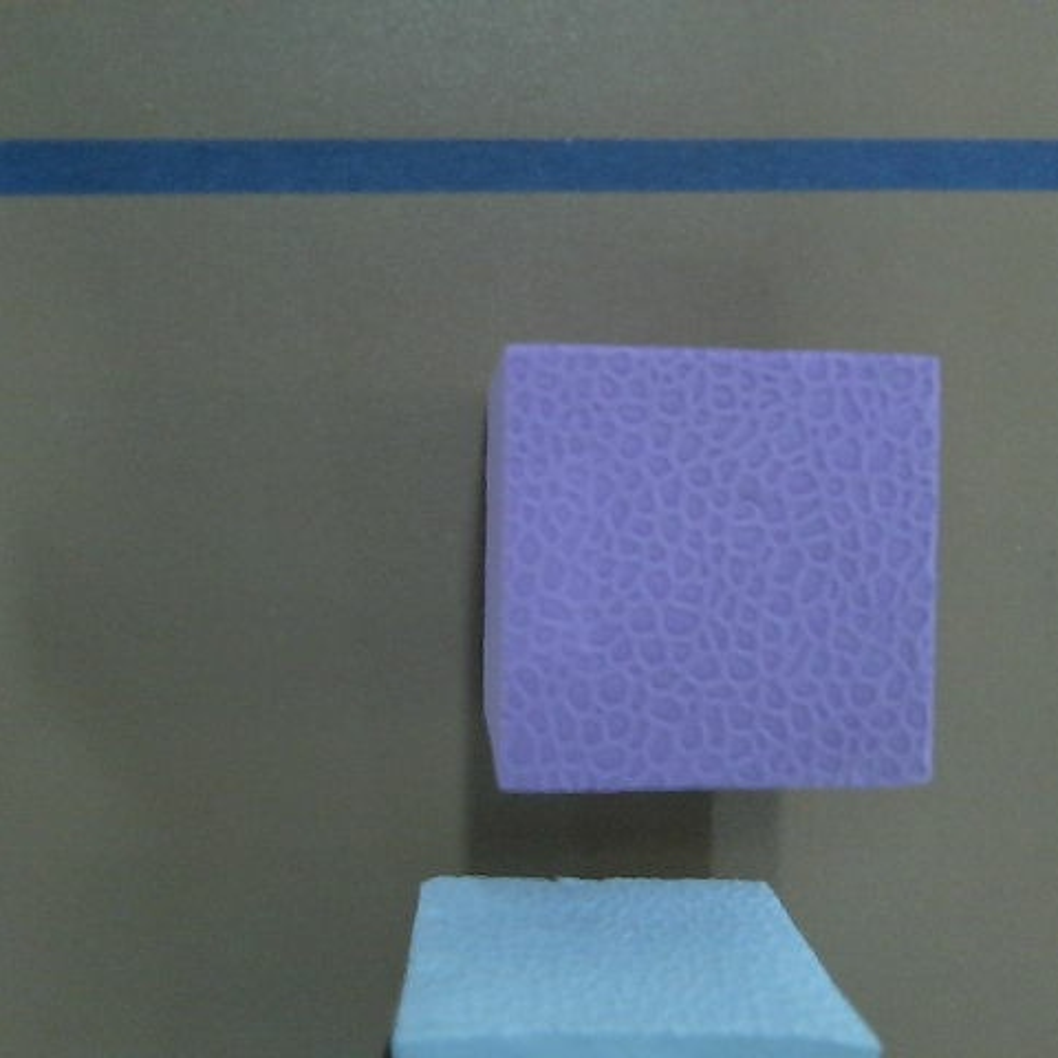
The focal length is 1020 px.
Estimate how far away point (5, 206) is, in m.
0.19
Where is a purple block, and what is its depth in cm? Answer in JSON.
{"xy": [715, 516], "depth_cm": 13.8}
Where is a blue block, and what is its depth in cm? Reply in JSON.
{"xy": [530, 968], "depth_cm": 11.9}
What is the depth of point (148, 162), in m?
0.19
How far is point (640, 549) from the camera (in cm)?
13.7
